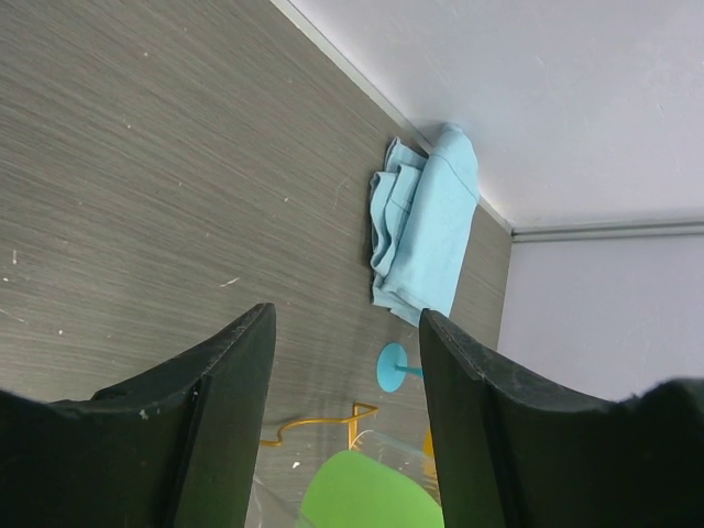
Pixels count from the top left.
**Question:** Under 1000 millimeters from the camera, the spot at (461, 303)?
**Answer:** Yep

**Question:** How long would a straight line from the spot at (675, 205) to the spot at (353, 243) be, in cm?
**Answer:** 63 centimeters

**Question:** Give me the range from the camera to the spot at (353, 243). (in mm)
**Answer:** 606 millimeters

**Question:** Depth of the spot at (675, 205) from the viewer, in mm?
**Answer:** 790 millimeters

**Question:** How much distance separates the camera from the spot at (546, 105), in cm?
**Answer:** 62 centimeters

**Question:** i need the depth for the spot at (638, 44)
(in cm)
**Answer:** 50 centimeters

